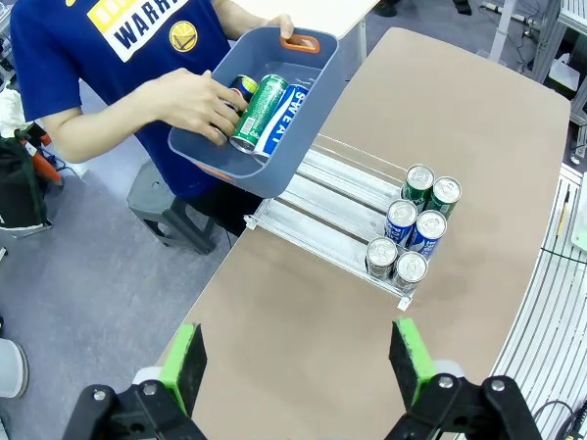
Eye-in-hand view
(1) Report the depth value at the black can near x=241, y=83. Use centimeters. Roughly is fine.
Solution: I'd say 56 cm.
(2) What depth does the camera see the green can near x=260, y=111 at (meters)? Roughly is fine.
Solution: The green can near x=260, y=111 sits about 0.53 m away.
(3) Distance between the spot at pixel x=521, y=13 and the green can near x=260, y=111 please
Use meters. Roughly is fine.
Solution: Around 2.86 m, point to point.
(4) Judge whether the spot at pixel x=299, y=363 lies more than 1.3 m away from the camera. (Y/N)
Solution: N
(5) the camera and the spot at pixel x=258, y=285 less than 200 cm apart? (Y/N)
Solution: Y
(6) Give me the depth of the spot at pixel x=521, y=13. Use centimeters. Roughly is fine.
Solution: Close to 207 cm.
